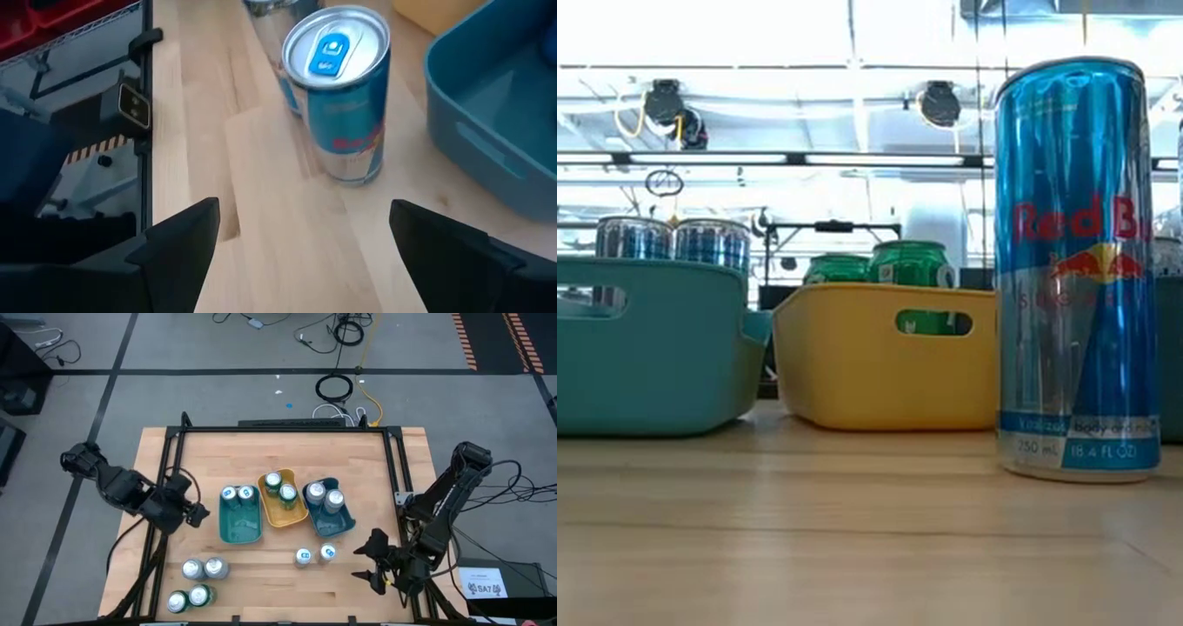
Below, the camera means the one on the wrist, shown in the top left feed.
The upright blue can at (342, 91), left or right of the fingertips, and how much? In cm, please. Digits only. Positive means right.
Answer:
2.0
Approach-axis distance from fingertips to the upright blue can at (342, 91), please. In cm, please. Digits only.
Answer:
4.0
